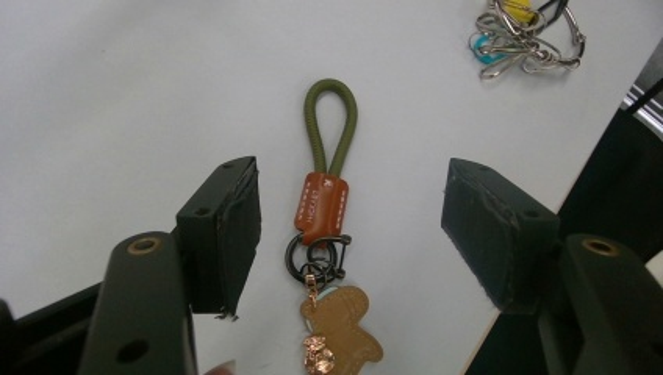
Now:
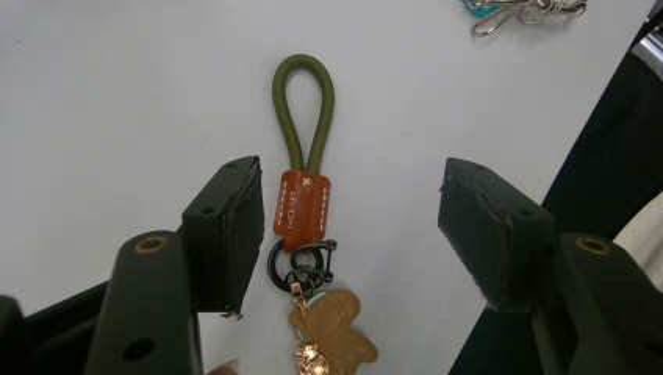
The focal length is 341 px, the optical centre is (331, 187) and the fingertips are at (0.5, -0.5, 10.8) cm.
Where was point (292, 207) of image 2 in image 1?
[313, 204]
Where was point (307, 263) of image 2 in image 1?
[322, 256]
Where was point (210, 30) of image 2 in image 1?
[255, 55]
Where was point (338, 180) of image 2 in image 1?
[356, 187]
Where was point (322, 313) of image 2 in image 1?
[332, 307]
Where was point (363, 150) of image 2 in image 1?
[380, 163]
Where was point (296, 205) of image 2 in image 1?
[317, 202]
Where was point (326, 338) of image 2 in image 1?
[334, 332]
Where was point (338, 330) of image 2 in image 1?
[346, 326]
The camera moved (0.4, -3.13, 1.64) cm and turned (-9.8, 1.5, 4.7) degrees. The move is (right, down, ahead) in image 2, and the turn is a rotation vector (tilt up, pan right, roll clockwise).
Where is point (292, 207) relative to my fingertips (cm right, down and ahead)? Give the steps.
Same point in image 1: (313, 204)
Lens distortion: small
Without the rotation = (313, 204) rotated by (9.8, -1.5, -4.7) degrees = (303, 147)
Disparity in y = 147 - 207 = -60 px
Pixels from centre = 147 - 187 = -40 px
Depth = (focal length · move down - pixels from centre · move ahead) / disparity = (341 · (-3.13) - (-40) · 1.64) / (-60) = (-1067.33 - (-65.6)) / (-60) = -1001.73 / (-60) = 16.7 cm
Right of the camera = (x - centre x) · depth / focal length = (292 - 331) · 16.7 / 341 = -1.9 cm
Down from the camera = (y - centre y) · depth / focal length = (207 - 187) · 16.7 / 341 = 1.0 cm
Offset = (right, down, depth) - fingertips = (-1.9, 1.0, 16.7) - (0.5, -0.5, 10.8) = (-2.4, 1.5, 5.9) cm
Between the fingers? no
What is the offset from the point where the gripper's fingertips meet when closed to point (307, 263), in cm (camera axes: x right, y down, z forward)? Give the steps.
Same point in image 1: (322, 256)
Lens distortion: small
Without the rotation = (322, 256) rotated by (9.8, -1.5, -4.7) degrees = (317, 198)
Disparity in y = 198 - 263 = -65 px
Pixels from centre = 198 - 187 = 11 px
Depth = (focal length · move down - pixels from centre · move ahead) / disparity = (341 · (-3.13) - 11 · 1.64) / (-65) = (-1067.33 - 18.04) / (-65) = -1085.37 / (-65) = 16.7 cm
Right of the camera = (x - centre x) · depth / focal length = (307 - 331) · 16.7 / 341 = -1.2 cm
Down from the camera = (y - centre y) · depth / focal length = (263 - 187) · 16.7 / 341 = 3.7 cm
Offset = (right, down, depth) - fingertips = (-1.2, 3.7, 16.7) - (0.5, -0.5, 10.8) = (-1.7, 4.2, 5.9) cm
Between the fingers? no
